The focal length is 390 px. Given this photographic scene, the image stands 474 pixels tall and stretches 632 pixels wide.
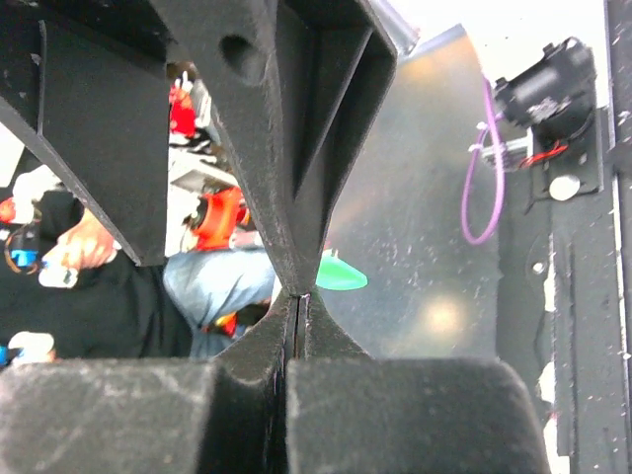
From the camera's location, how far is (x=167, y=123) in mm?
150

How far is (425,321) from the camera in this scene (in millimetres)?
544

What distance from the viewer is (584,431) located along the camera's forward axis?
1.257 ft

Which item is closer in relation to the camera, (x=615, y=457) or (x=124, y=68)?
(x=124, y=68)

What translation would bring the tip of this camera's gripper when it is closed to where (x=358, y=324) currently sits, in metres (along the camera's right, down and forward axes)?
(0.071, 0.118, 0.481)

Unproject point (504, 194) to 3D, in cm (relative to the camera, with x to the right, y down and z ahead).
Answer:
(24.6, -6.0, 51.2)

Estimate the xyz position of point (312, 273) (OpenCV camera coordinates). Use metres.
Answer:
(-0.002, 0.011, 0.122)

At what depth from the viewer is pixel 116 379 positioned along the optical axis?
3.3 cm

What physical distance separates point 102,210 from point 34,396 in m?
0.111

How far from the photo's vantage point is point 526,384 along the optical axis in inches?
16.89

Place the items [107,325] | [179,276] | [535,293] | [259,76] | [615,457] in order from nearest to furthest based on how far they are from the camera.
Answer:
[259,76]
[615,457]
[535,293]
[107,325]
[179,276]

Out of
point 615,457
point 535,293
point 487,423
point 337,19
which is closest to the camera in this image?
point 487,423

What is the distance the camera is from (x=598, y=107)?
0.457 metres

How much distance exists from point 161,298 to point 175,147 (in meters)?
1.065

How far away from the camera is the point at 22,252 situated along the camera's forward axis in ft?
2.855

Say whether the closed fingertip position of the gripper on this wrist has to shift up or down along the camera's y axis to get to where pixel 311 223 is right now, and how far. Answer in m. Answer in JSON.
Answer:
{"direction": "up", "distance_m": 0.024}

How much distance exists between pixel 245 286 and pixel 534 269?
0.657 meters

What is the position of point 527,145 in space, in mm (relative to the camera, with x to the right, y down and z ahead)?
(274, -122, 503)

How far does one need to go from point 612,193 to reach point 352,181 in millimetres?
416

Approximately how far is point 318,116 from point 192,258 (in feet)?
3.292

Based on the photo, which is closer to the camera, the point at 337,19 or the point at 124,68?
the point at 337,19

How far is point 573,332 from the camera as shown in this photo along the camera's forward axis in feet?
1.357

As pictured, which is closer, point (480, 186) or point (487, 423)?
point (487, 423)

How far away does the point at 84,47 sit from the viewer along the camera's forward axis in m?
0.117

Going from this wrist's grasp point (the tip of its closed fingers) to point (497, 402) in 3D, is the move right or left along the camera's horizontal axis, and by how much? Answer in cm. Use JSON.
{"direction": "right", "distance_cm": 2.1}

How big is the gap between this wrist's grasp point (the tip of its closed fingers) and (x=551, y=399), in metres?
0.392

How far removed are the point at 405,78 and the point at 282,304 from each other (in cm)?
69.9
